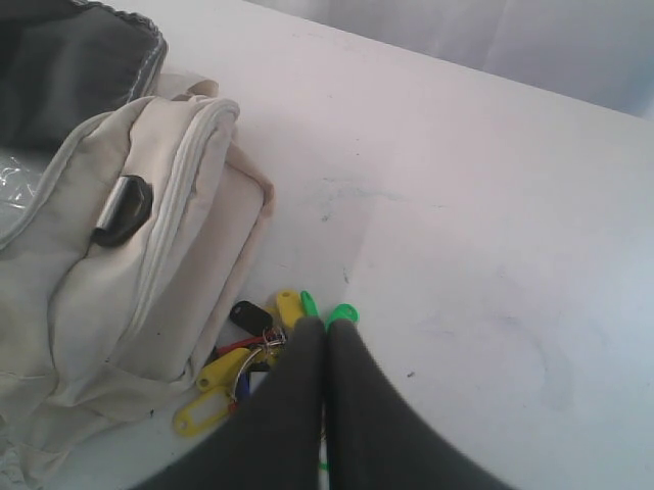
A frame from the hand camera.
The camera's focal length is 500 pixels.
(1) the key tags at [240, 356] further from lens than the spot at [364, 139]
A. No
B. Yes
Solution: A
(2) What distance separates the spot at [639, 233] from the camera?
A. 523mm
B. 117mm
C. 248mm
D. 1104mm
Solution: A
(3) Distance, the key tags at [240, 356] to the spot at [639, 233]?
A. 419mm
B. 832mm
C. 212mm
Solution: A
